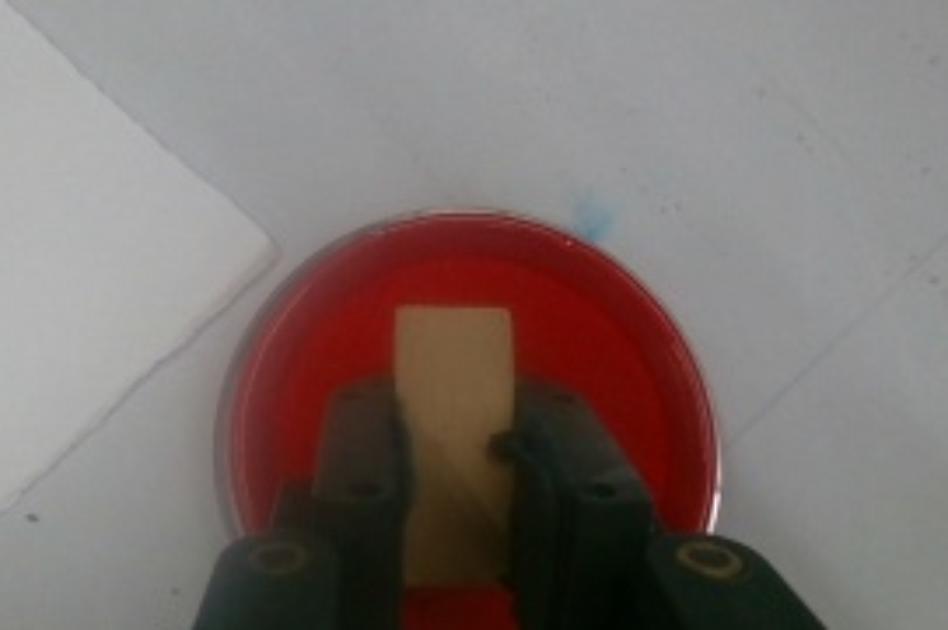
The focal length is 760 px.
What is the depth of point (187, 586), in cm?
12.5
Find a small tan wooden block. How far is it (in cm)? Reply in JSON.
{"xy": [453, 341], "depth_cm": 9.4}
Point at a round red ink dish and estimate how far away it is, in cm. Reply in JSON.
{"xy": [456, 257], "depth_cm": 12.5}
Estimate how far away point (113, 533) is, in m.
0.126
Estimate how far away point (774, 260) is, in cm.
14.2
